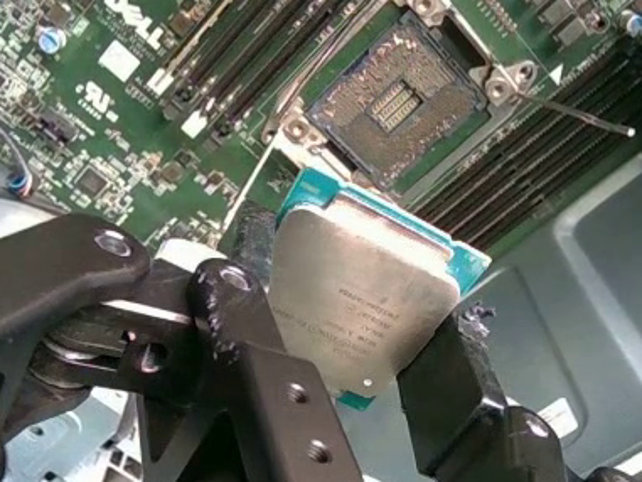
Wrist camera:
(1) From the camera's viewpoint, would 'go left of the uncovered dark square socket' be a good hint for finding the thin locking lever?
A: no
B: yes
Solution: A: no
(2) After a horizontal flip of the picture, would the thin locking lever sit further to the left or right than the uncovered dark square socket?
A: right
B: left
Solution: B: left
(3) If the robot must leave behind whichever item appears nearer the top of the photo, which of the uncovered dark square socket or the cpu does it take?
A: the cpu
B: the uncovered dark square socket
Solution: A: the cpu
